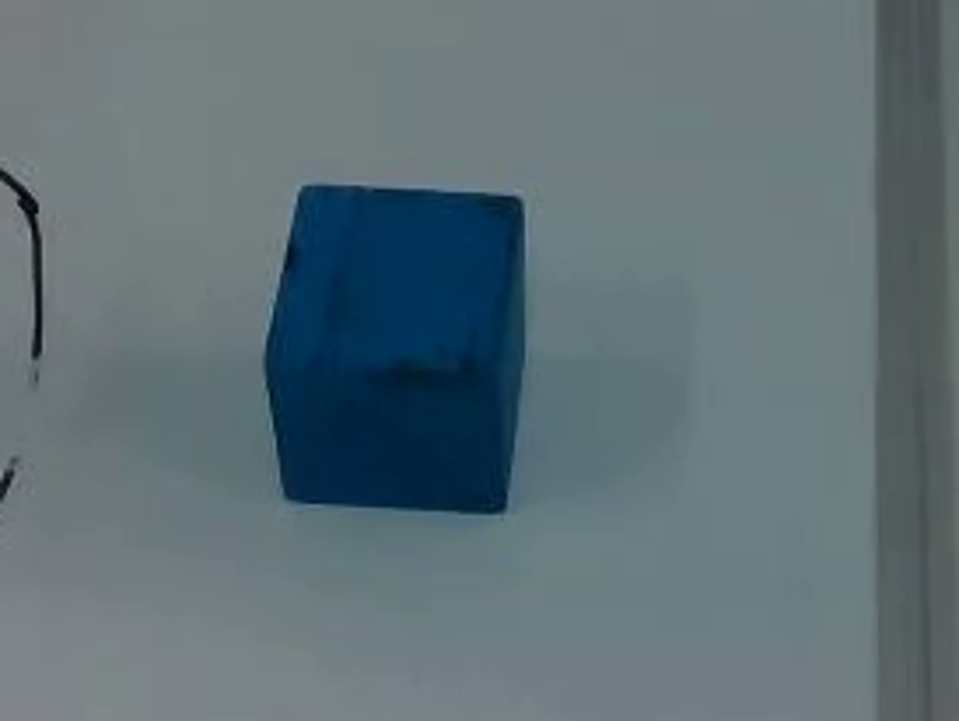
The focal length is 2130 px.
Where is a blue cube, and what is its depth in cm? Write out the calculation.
Location: (397, 327)
Edges: (387, 504), (404, 189)
Apparent span = √((404 − 387)² + (504 − 189)²) = 315 px
Real span ≈ 6.7 cm
Distance from the camera = focal length × real span ÷ apparent span = 2130 × 6.7 ÷ 315 = 45.3 cm
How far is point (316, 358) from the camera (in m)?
0.419
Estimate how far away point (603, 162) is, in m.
0.520
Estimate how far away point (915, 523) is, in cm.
45.0
